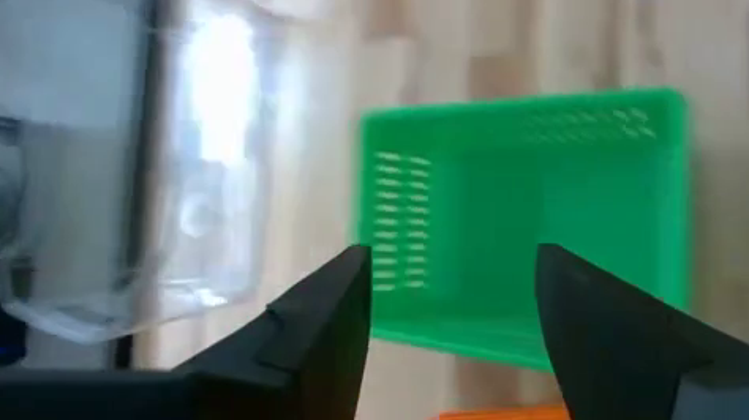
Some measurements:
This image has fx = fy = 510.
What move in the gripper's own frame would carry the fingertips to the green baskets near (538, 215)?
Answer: Go 60 mm to the right, 64 mm down and 174 mm forward.
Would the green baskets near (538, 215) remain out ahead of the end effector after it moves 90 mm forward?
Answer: Yes.
